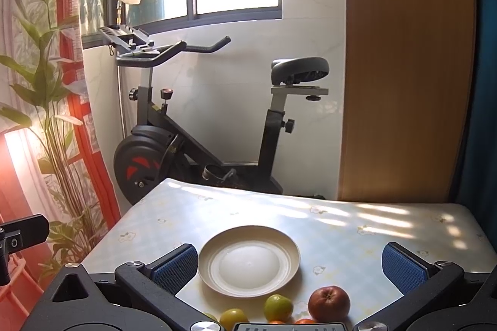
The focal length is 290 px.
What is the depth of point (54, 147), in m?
0.674
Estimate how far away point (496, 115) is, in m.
0.544
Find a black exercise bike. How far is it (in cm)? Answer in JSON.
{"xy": [189, 147], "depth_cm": 114.1}
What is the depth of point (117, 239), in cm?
58.9
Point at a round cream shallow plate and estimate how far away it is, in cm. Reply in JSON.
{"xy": [249, 260], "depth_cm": 54.3}
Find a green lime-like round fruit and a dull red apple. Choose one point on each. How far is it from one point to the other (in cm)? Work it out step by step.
Green lime-like round fruit: pixel (278, 307), depth ≈ 40.6 cm
Dull red apple: pixel (328, 302), depth ≈ 39.4 cm
Gap in the image plane ≈ 7.7 cm
Depth gap = 40.6 - 39.4 = 1.2 cm
Straight-line distance = √(gap in the image plane² + depth gap²) = √(7.7² + 1.2²) = 7.8 cm
